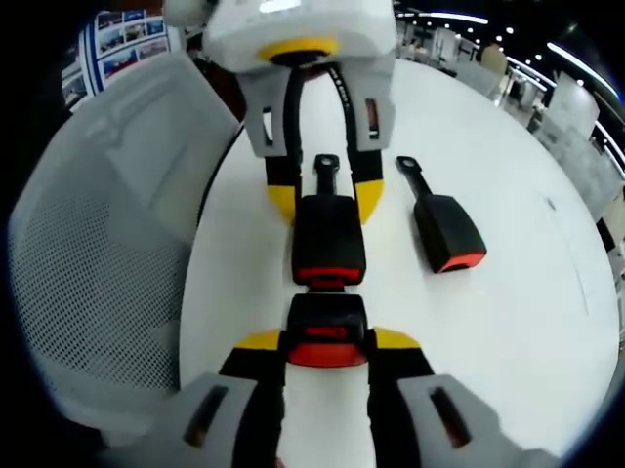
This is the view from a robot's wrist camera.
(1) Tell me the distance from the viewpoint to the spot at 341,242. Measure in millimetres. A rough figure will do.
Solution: 137 millimetres.
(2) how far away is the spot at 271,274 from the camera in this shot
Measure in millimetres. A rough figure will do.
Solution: 157 millimetres.
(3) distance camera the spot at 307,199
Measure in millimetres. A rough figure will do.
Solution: 163 millimetres.
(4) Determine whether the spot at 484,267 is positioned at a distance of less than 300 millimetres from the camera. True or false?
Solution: True.
